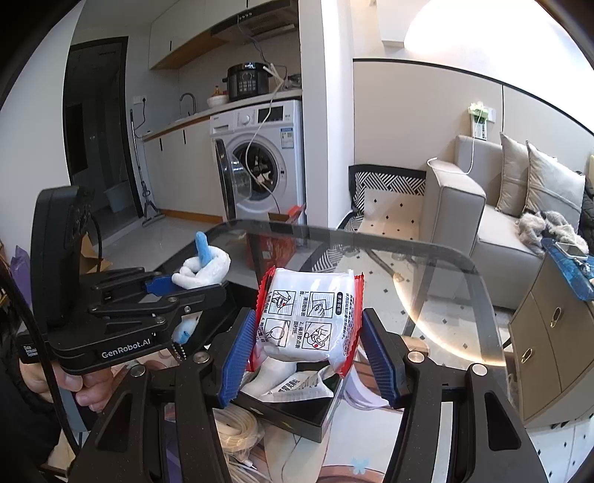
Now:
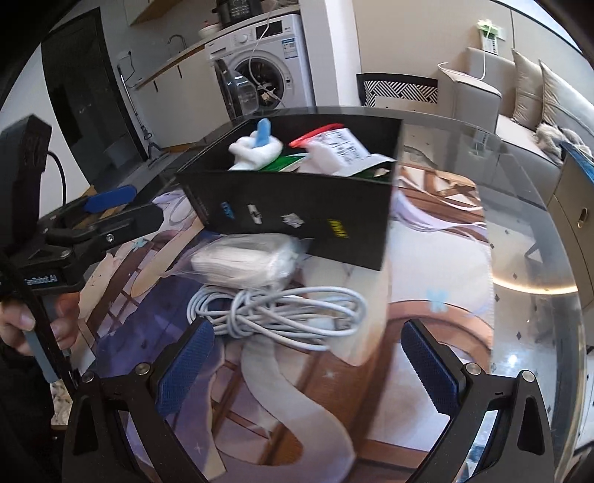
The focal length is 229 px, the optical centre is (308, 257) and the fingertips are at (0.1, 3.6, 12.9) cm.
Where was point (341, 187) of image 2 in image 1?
[283, 415]
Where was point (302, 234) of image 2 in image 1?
[262, 417]
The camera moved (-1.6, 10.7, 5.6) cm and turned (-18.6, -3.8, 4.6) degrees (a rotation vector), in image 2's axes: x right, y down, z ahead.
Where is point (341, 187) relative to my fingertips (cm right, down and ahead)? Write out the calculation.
Match in image 1: (283, 415)
Lens distortion: too large to triangulate
Depth by eye ≈ 11.8 cm
Right of the camera ≈ 1.8 cm
Down from the camera ≈ -3.8 cm
From the fingertips = (right, down, depth) − fingertips = (1.8, -3.8, 11.8) − (0.1, 3.6, 12.9) = (1.7, -7.4, -1.1) cm
Between the fingers? no
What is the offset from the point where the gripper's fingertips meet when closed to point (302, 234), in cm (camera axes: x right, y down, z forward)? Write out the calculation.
Match in image 1: (262, 417)
Lens distortion: too large to triangulate
Depth by eye ≈ 16.3 cm
Right of the camera = (x − centre x) × depth / focal length = (302 − 308) × 16.3 / 229 = -0.4 cm
Down from the camera = (y − centre y) × depth / focal length = (234 − 257) × 16.3 / 229 = -1.6 cm
From the fingertips = (right, down, depth) − fingertips = (-0.4, -1.6, 16.3) − (0.1, 3.6, 12.9) = (-0.5, -5.2, 3.4) cm
Between the fingers? no
